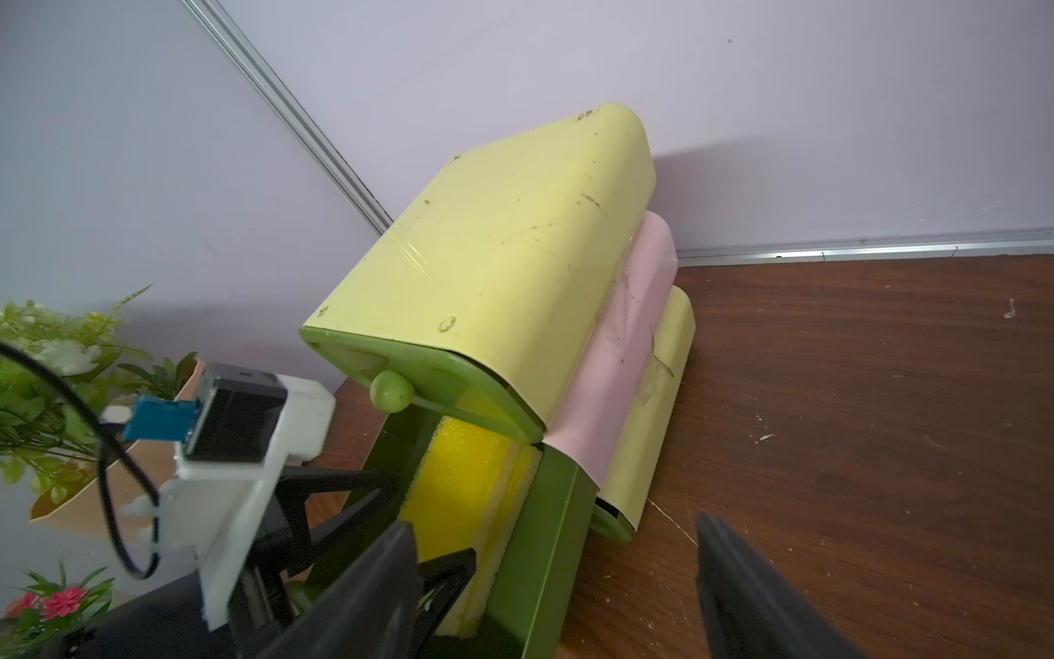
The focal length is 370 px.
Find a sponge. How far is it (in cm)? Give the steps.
Position in the image: (461, 473)
Edges: (400, 508), (505, 547)
Size in pixels = √((505 − 400)² + (547 − 508)²) = 112 px
Real size ≈ 7.9 cm
Distance from the camera = focal length × real size / size in pixels = 370 × 7.9 / 112 = 26.1 cm
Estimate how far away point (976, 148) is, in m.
0.27
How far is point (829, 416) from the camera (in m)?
0.30
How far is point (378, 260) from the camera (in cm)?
27.7
